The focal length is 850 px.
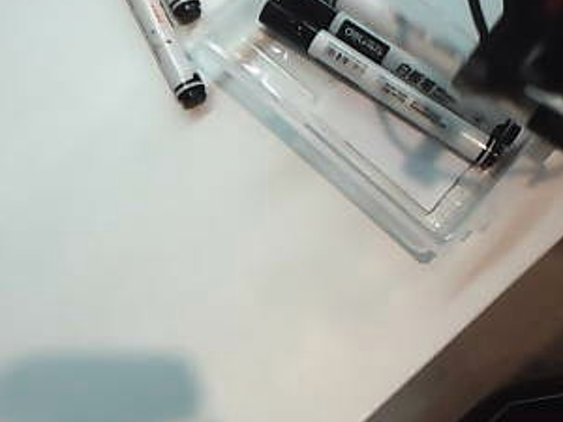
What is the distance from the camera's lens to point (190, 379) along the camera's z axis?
412mm

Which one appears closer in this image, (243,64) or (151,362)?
(151,362)

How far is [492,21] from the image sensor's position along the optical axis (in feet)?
1.507

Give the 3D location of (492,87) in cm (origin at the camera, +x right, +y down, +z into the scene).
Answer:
(8.9, -5.2, 35.3)

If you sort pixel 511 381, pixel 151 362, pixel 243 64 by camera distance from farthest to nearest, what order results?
pixel 511 381 > pixel 243 64 > pixel 151 362

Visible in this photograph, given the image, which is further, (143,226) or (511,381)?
(511,381)

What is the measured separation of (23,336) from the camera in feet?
1.359

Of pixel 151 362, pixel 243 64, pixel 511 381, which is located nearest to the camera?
pixel 151 362

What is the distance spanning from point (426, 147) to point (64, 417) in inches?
8.61

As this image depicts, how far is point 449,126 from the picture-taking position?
1.404ft

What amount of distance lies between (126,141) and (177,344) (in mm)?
106

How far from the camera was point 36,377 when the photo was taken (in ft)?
1.345

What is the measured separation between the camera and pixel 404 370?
415 mm

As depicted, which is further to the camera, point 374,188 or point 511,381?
point 511,381

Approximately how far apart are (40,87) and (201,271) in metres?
0.126

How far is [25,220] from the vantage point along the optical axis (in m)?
0.427

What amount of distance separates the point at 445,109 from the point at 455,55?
4.2cm

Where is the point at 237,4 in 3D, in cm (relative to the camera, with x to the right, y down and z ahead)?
(-2.3, -11.0, 45.4)

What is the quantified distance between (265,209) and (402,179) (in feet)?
0.236

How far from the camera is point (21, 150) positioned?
0.435m

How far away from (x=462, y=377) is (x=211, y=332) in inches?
31.47

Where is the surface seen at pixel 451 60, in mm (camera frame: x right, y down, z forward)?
(92, -81, 453)

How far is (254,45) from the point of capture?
1.472 ft
